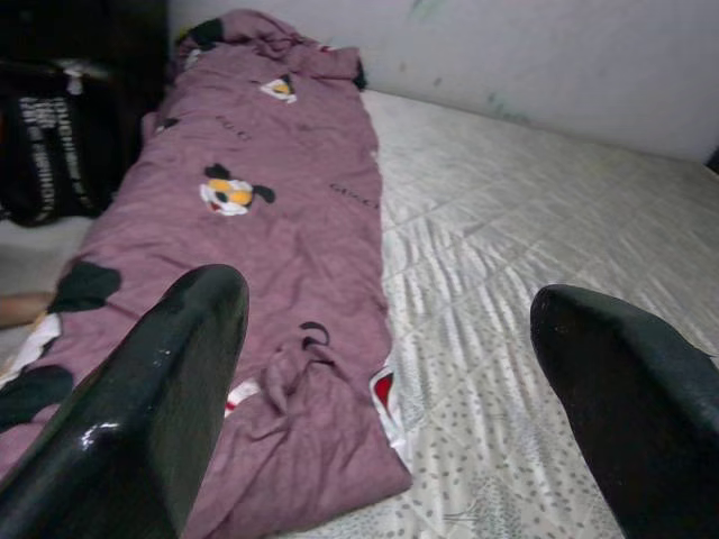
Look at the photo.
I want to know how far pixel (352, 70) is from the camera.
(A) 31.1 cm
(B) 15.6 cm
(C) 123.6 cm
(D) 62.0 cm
C
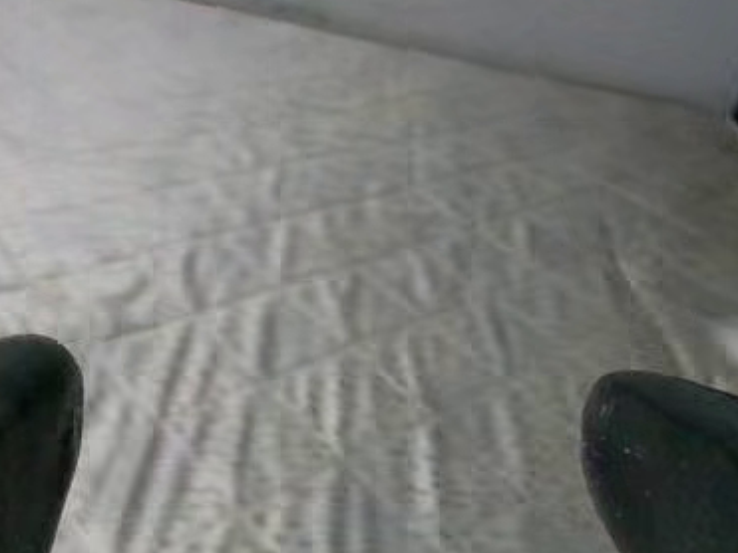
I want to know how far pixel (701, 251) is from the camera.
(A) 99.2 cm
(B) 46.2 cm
A
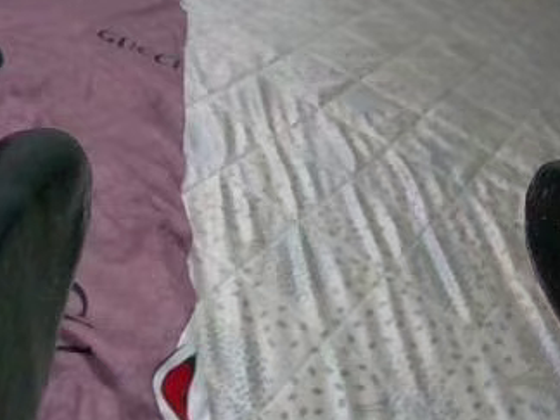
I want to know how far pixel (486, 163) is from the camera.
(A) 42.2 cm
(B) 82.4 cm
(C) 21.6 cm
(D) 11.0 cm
B
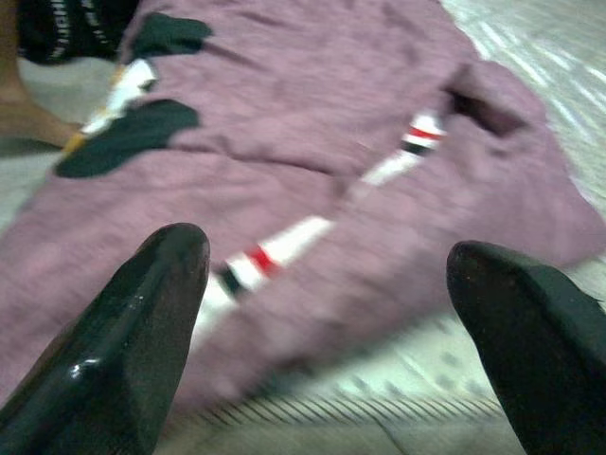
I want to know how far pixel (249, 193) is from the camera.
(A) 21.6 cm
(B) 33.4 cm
A
